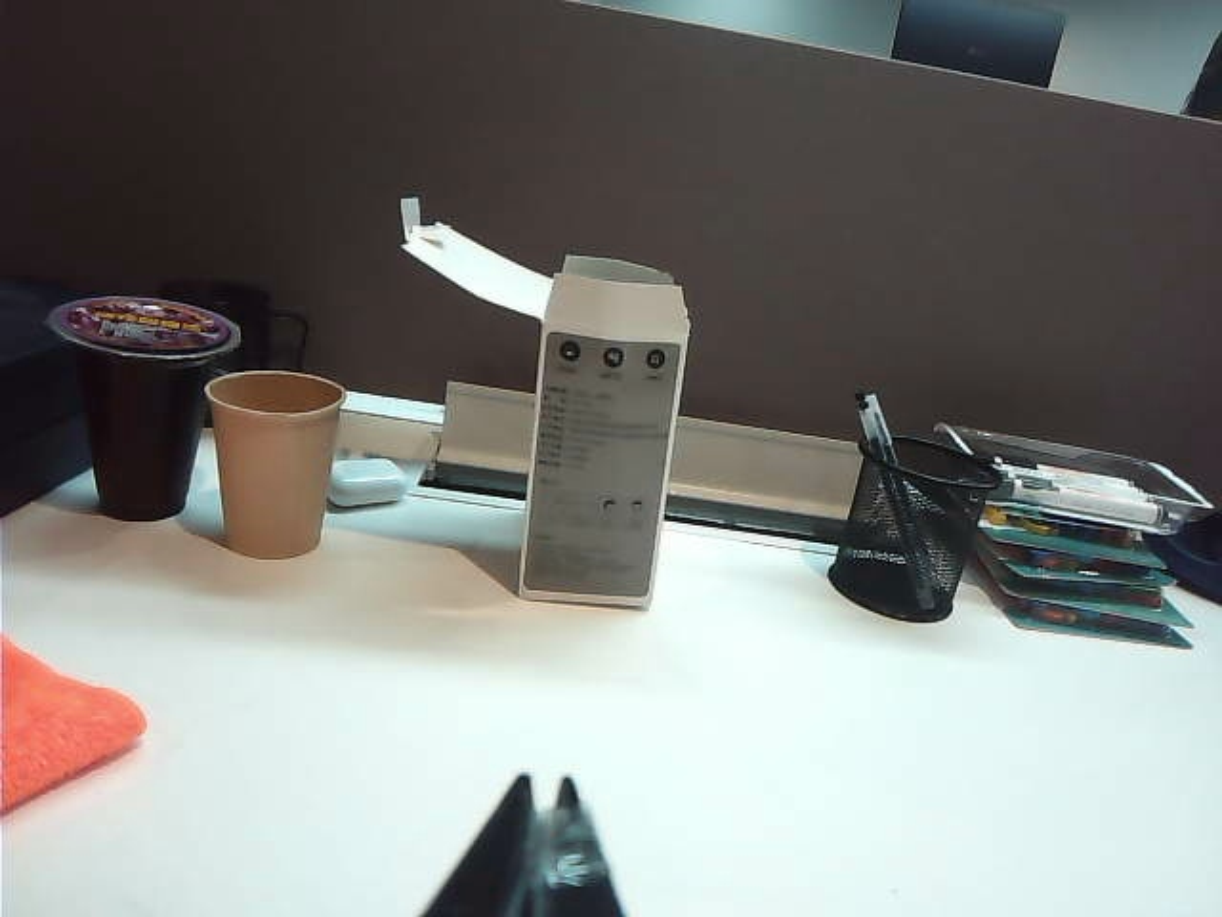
Query: Can u tell how long the pen cup near 905,545 is
Use inches. Format: JSON
Result: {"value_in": 5.0}
Query: what is distance of the pen cup near 905,545 to the camera
Use inches. Format: JSON
Result: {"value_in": 21.9}
